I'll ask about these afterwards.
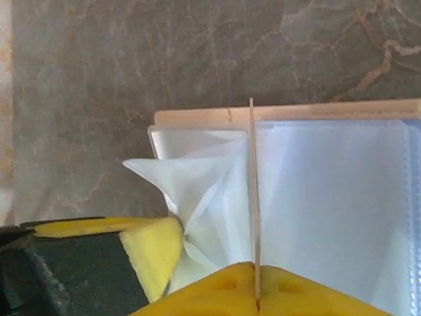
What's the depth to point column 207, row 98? 7.4 in
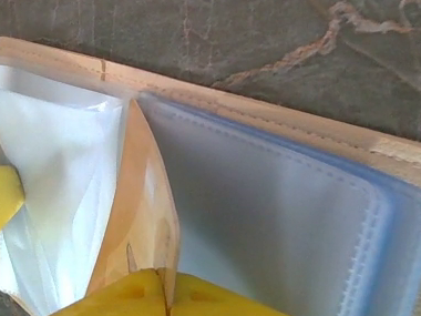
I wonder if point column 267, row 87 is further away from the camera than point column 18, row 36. no
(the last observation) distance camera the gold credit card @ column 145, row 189 4.5 in
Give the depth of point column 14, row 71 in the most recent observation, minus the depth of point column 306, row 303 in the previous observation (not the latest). 3.1 in
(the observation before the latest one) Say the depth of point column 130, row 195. 10.2 in
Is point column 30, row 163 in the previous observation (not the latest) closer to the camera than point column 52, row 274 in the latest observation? no
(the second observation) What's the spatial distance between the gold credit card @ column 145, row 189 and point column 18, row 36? 3.4 in
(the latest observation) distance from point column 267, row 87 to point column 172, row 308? 1.9 in
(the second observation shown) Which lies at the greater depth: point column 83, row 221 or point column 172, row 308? point column 83, row 221
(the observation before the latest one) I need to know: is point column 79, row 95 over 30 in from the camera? no
